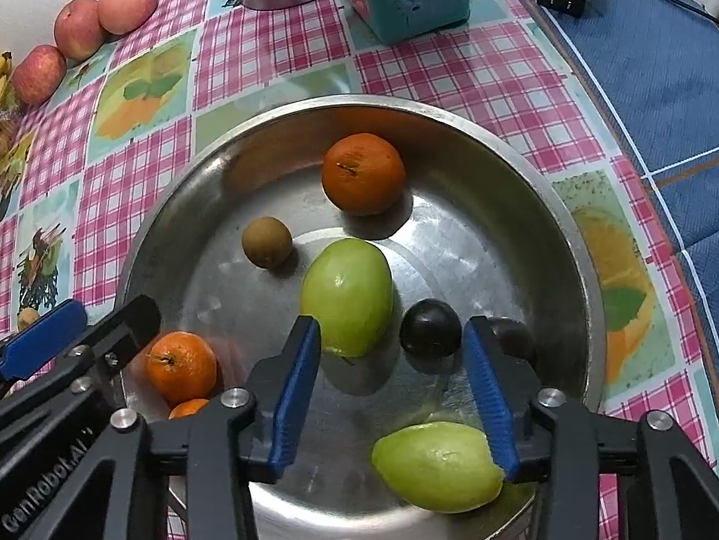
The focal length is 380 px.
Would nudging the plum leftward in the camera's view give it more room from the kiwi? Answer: no
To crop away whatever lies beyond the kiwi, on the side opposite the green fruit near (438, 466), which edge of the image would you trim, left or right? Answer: left
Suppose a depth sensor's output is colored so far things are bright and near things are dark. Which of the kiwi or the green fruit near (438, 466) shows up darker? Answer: the green fruit
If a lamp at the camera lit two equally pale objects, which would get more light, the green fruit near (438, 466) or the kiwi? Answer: the green fruit
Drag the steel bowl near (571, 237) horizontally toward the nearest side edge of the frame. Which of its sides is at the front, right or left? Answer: right
